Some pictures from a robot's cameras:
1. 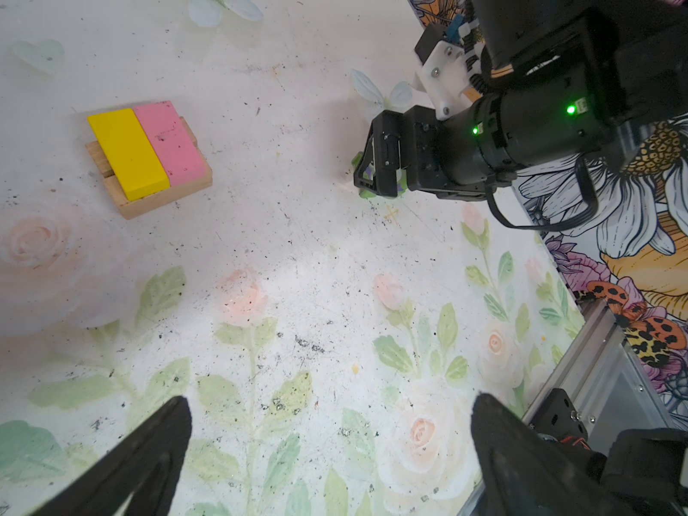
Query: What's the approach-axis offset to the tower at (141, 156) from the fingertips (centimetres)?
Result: 16.3 cm
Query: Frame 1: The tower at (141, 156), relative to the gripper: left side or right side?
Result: Left
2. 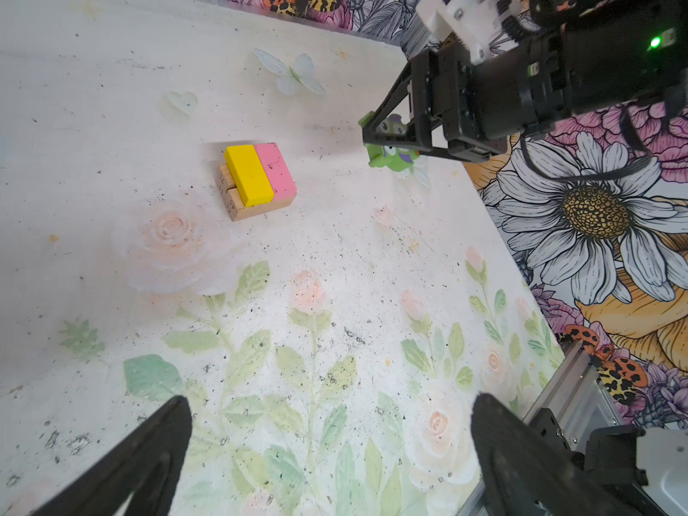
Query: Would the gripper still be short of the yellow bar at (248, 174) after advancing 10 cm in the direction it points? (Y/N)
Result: Y
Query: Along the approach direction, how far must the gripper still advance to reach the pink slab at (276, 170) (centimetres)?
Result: 26.1 cm
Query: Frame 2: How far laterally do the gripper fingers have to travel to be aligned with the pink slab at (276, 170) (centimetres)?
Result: Left by 5.9 cm
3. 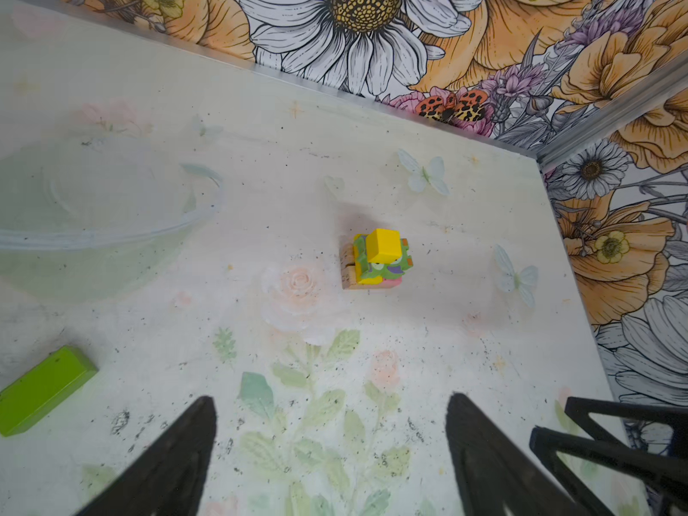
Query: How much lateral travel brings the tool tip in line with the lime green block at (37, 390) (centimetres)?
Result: Left by 23.6 cm
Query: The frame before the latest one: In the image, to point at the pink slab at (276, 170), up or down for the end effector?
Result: Up
